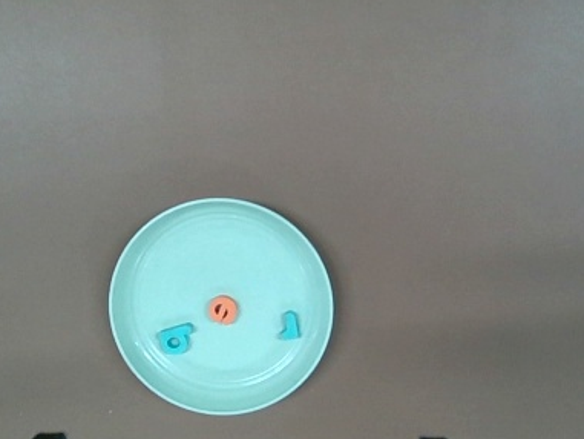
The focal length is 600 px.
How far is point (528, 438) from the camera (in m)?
0.563
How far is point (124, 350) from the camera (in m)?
0.532
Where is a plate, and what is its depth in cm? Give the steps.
Position in the image: (219, 289)
Edge pixels: (109, 306), (333, 306)
Span in pixels = 333 - 109 = 224 px
True span ≈ 19.9 cm
Depth = focal length × true span / span in pixels = 600 × 19.9 / 224 = 53.3 cm
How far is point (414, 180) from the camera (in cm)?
52.7
